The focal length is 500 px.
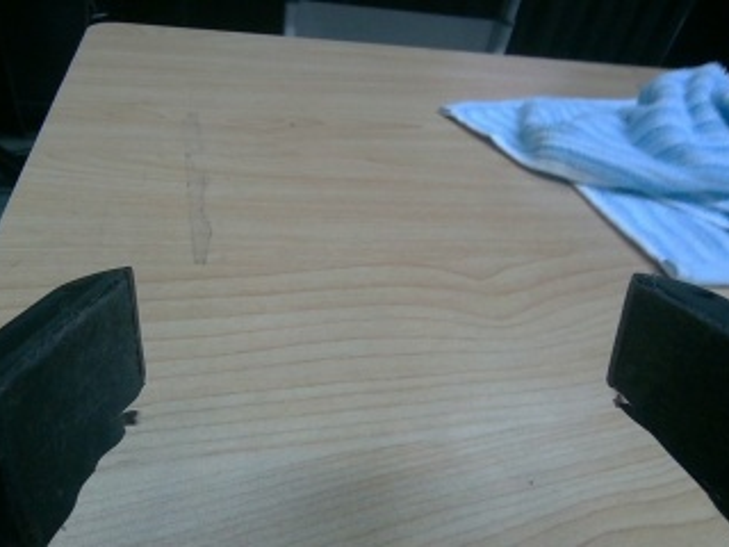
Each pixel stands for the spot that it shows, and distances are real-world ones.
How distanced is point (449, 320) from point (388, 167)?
126 mm

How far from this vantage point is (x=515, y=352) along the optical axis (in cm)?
19.3

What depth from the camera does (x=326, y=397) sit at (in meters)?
0.160

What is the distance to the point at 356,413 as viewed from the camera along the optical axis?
0.519 ft

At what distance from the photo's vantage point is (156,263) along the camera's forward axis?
194mm

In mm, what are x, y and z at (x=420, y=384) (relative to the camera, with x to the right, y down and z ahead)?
(19, 38, 172)

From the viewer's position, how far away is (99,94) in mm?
304

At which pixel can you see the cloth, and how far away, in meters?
[670,149], 0.330 meters

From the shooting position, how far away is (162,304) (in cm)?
17.8

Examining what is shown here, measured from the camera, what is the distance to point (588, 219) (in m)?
0.288

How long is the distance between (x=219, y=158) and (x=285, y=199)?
52 millimetres

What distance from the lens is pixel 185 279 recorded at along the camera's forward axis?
0.191 meters

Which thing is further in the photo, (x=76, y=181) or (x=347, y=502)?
(x=76, y=181)

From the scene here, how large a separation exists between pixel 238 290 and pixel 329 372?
2.01 inches

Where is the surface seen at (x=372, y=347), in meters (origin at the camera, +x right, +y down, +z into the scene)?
(0.003, 0.027, 0.181)

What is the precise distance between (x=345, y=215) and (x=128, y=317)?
6.82 inches

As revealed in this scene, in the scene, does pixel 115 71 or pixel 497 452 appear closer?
pixel 497 452
